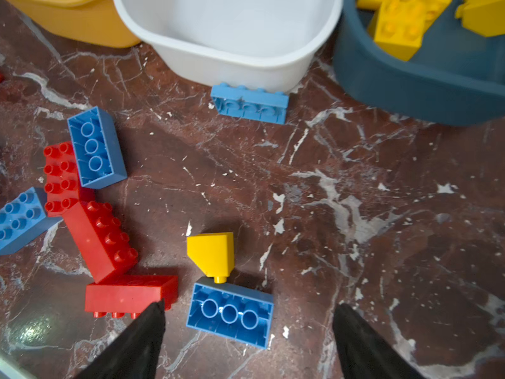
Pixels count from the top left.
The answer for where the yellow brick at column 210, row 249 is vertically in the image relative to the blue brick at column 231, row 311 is up.
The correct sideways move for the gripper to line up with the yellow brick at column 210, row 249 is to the left.
